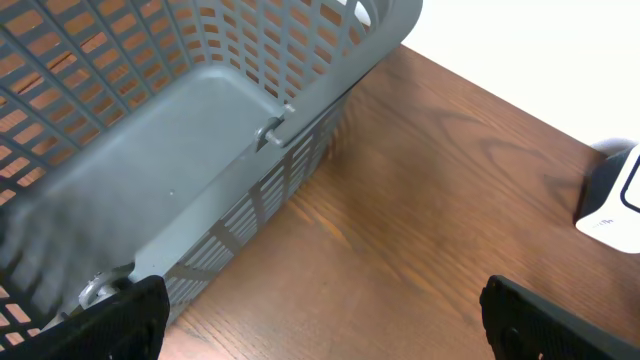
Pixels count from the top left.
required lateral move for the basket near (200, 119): Left
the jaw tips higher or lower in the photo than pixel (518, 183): Lower
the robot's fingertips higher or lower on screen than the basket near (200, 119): Lower
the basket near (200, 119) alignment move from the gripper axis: Left by 16.8 centimetres, then down by 4.9 centimetres
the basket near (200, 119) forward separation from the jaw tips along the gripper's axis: 36.5 centimetres
